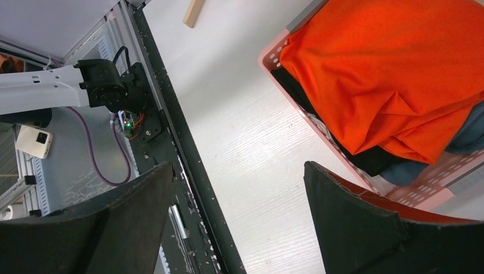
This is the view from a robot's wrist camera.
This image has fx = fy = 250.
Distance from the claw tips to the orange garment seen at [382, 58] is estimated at 0.241 metres.
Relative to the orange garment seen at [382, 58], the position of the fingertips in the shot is lower.
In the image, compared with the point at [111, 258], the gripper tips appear higher.
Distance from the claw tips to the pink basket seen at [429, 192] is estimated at 0.255 metres.
